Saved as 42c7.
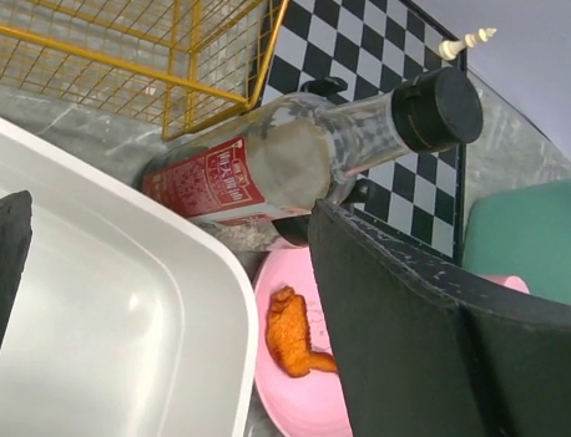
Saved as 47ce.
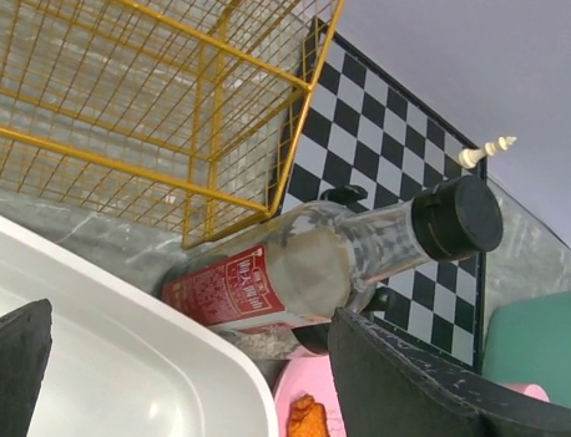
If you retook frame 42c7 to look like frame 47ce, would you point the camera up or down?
up

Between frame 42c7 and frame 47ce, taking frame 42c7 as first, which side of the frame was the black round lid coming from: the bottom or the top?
the top

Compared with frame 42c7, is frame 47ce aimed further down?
no

